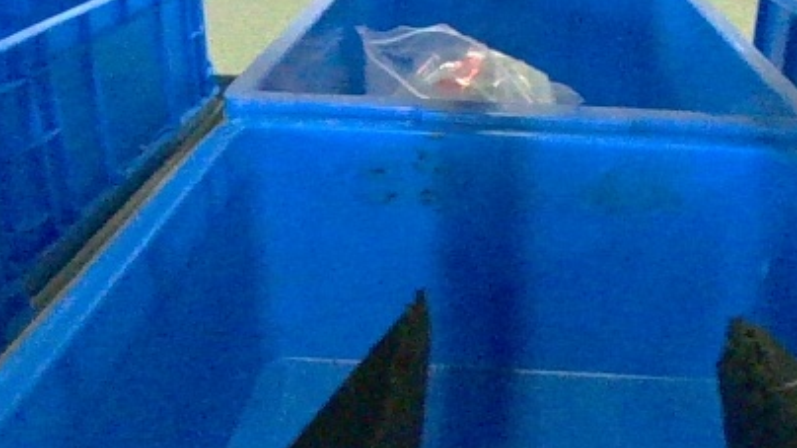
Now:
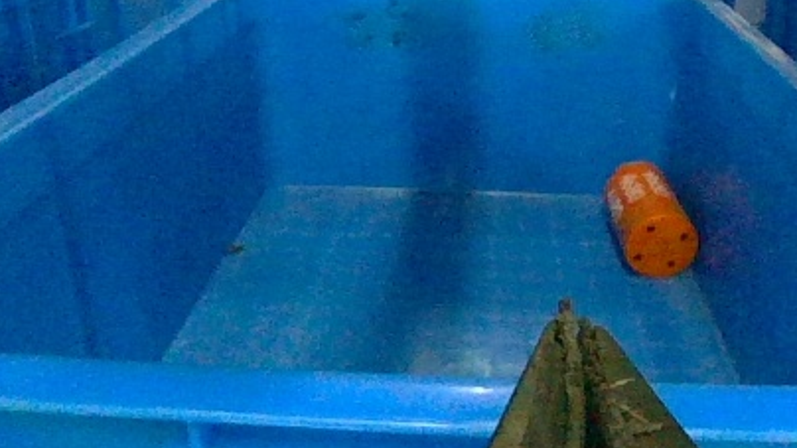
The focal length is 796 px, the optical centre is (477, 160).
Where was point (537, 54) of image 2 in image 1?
[599, 217]
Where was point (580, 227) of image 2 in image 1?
[654, 432]
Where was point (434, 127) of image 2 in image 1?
[469, 296]
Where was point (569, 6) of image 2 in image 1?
[641, 163]
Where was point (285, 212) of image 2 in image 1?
[285, 403]
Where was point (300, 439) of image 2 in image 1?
out of view
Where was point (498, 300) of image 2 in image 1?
out of view
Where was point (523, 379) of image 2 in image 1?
on the gripper
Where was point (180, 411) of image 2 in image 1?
out of view
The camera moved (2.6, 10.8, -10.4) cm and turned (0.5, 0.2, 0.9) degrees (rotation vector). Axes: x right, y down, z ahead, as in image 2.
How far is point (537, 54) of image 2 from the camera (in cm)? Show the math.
Match in image 1: (599, 217)
Lens distortion: small
With the camera's turn undone = (599, 217) rotated by (-0.5, -0.2, -0.9) degrees = (597, 222)
Disparity in y = 222 - 54 = 168 px
Pixels from centre = 222 - 160 = 62 px
Depth = (focal length * move down - pixels from centre * move ahead) / disparity = (796 * 10.8 - 62 * (-10.4)) / 168 = (8596.8 - (-644.8)) / 168 = 9241.6 / 168 = 55.0 cm
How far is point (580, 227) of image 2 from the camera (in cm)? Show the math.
Match in image 1: (654, 432)
Lens distortion: small
With the camera's turn undone = (654, 432) rotated by (-0.5, -0.2, -0.9) degrees = (656, 437)
Disparity in y = 437 - 227 = 210 px
Pixels from centre = 437 - 160 = 277 px
Depth = (focal length * move down - pixels from centre * move ahead) / disparity = (796 * 10.8 - 277 * (-10.4)) / 210 = (8596.8 - (-2880.8)) / 210 = 11477.6 / 210 = 54.7 cm
